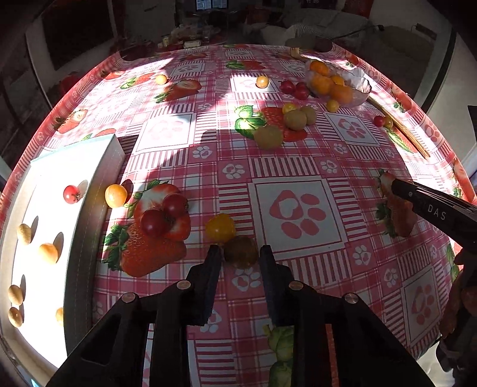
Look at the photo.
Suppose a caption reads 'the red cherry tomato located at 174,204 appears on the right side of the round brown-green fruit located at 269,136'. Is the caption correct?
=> No.
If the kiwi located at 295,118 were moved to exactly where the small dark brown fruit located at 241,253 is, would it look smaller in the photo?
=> No.
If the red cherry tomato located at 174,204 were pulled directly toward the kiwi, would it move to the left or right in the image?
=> Right.
